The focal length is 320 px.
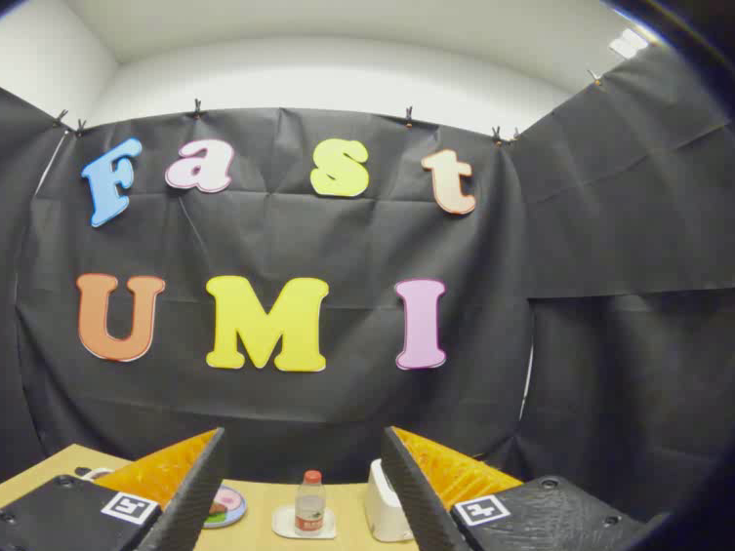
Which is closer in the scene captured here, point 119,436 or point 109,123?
point 119,436

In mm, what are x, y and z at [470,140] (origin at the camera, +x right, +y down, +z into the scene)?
(417, -588, 1056)

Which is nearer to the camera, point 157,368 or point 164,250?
point 157,368

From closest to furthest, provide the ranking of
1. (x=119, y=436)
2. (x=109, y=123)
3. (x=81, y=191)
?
(x=119, y=436), (x=81, y=191), (x=109, y=123)

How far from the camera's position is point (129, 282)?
0.767 metres

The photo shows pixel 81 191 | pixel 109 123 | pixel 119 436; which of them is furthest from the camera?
pixel 109 123

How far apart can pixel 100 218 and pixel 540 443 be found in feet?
5.544

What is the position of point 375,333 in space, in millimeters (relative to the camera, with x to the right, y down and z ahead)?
(25, 189, 895)

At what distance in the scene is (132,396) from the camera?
0.687 metres

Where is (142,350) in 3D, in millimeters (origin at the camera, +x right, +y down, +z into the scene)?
(-659, 252, 735)

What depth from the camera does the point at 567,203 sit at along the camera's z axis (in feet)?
2.627

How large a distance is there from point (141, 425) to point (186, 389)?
0.235 meters

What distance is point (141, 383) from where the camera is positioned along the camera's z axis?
2.320 feet

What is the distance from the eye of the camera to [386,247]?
37.48 inches

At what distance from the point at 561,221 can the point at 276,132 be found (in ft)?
3.260

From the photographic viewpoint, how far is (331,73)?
1.068 metres

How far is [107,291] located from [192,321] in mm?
331

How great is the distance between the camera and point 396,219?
38.25 inches

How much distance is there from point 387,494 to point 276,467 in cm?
47.8

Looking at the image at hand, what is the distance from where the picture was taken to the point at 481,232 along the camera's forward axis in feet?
3.209

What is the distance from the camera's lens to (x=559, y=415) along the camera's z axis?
708 mm

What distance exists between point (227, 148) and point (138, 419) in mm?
1074
